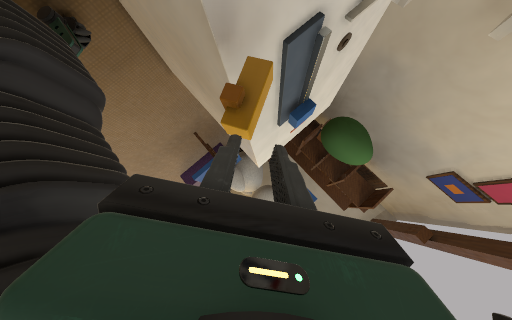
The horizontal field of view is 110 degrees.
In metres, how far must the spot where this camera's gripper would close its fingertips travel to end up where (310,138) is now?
2.48

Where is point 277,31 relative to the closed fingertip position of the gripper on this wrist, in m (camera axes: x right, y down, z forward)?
(0.034, -0.195, 0.102)

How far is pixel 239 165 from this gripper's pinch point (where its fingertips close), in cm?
268.3

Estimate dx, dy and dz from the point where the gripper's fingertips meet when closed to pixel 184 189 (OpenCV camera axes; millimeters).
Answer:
(-28, 21, -115)

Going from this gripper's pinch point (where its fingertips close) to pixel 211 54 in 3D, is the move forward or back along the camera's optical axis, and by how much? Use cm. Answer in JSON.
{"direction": "forward", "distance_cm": 8.8}

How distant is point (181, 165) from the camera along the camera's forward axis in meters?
2.22

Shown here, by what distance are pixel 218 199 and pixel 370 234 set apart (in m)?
0.06

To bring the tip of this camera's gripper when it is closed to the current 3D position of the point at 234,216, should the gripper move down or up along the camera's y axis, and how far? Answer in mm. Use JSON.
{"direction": "down", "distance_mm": 30}

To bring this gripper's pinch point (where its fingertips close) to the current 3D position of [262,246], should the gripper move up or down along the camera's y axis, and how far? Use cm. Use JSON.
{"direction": "down", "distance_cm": 3.6}

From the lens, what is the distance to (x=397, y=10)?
1450 millimetres

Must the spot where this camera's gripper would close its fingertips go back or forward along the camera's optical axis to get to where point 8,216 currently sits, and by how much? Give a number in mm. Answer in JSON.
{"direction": "forward", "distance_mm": 51}

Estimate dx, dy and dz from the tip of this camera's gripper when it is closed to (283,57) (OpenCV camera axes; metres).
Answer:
(0.052, -0.186, 0.158)

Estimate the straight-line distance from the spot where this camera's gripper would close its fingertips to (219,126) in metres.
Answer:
2.04

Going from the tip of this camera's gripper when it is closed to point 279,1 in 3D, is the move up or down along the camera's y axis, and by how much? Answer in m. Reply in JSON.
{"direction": "up", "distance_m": 0.206}

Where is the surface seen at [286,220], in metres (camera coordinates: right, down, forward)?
(0.012, 0.023, 0.069)

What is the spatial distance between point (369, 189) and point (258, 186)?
5.292 feet

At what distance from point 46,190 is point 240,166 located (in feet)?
8.48

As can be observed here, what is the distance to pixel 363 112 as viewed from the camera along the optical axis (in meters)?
2.48

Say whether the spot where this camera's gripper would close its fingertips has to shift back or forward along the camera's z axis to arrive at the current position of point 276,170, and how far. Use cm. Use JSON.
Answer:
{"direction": "back", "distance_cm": 3.5}

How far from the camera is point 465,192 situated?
2037 millimetres
